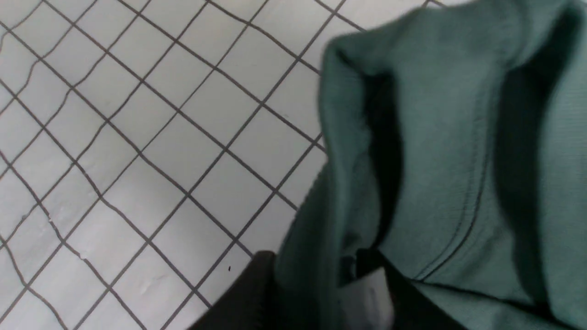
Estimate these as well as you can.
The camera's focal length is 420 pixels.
In terms of distance to the camera, between the surface at (x=451, y=117) and the surface at (x=271, y=77) the larger belongs to the surface at (x=271, y=77).
In terms of distance to the camera, between the surface at (x=450, y=134) and the surface at (x=192, y=38) the larger belongs to the surface at (x=192, y=38).
In terms of distance to the camera, between the surface at (x=86, y=52) and the surface at (x=380, y=226) the larger belongs to the surface at (x=86, y=52).
The camera sees the surface at (x=186, y=245) at a depth of 27cm.
